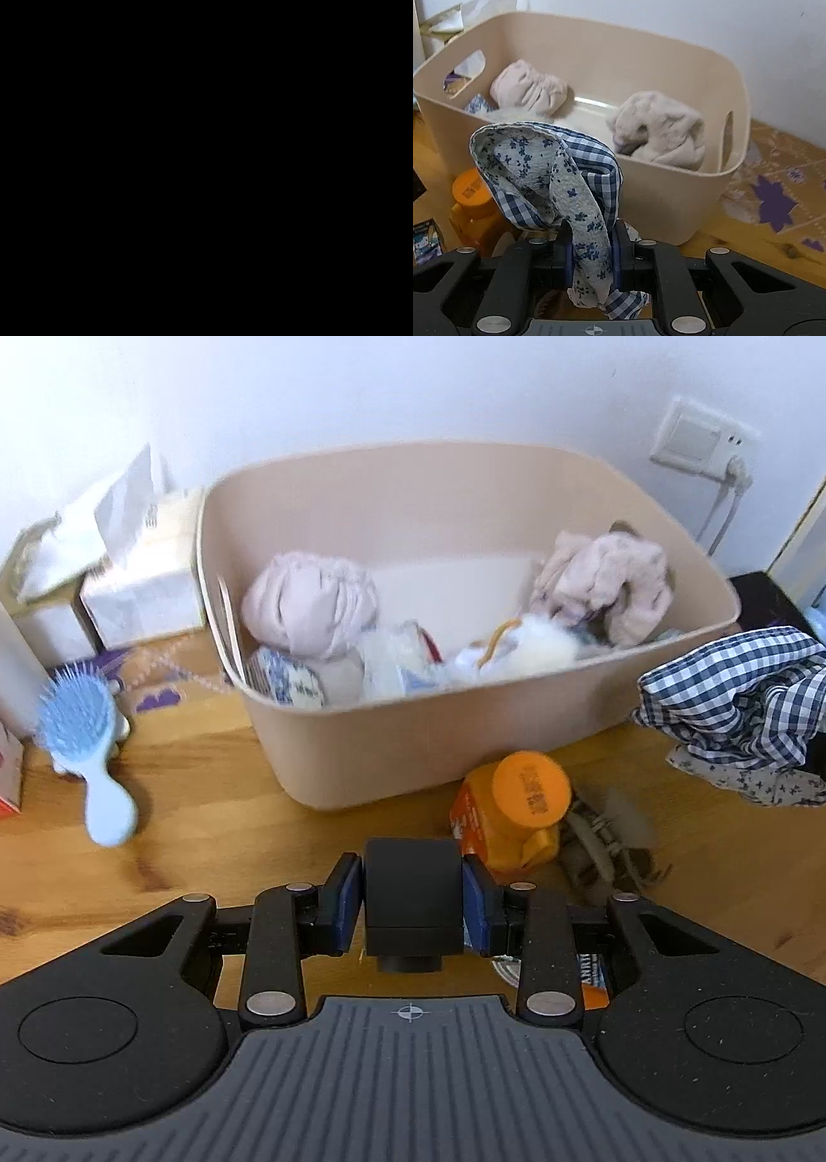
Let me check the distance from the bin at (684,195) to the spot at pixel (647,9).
about 296 millimeters

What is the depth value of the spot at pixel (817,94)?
about 380 millimeters

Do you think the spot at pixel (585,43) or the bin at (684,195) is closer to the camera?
the bin at (684,195)

